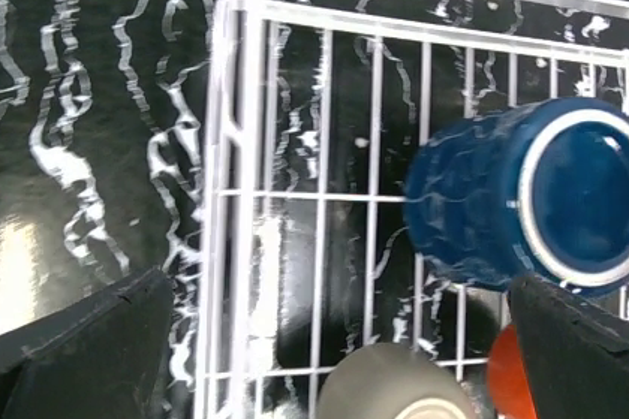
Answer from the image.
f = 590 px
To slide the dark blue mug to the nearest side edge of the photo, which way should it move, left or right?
right
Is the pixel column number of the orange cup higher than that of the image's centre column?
yes
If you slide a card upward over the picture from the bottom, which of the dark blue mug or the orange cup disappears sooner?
the orange cup
